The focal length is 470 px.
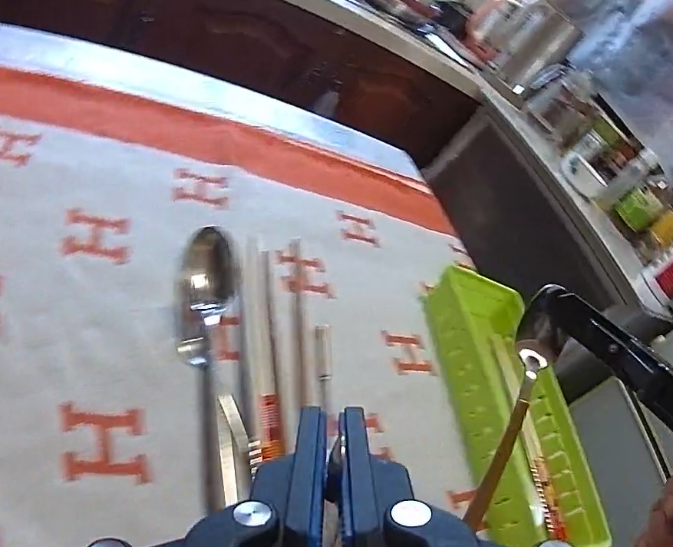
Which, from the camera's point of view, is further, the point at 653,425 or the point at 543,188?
the point at 543,188

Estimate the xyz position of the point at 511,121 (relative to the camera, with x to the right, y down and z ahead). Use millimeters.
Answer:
(390, -343, 966)

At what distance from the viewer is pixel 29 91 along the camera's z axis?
0.344m

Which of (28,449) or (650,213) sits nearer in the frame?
(28,449)

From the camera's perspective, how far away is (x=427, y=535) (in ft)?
0.221

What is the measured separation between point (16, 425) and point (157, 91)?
15.28 inches

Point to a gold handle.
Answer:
(505, 452)

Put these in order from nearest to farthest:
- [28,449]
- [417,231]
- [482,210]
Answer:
[28,449] < [417,231] < [482,210]

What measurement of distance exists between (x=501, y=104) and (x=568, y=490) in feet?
3.057

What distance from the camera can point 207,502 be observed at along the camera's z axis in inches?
8.95

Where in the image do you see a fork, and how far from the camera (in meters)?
(233, 438), 0.263 meters

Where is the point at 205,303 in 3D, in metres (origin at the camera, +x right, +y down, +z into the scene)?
(-0.089, 0.020, 0.312)

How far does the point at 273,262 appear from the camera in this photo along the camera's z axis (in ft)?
1.268

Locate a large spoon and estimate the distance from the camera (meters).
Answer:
(206, 280), 0.316 meters

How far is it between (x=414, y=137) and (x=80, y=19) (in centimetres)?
79.8

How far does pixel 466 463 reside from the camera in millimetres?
355

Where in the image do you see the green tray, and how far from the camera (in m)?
[501,310], 0.514 m

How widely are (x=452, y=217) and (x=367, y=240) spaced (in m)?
0.644

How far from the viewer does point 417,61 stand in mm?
942

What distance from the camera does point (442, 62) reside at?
95.8 centimetres

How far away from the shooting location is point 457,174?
108.5 centimetres
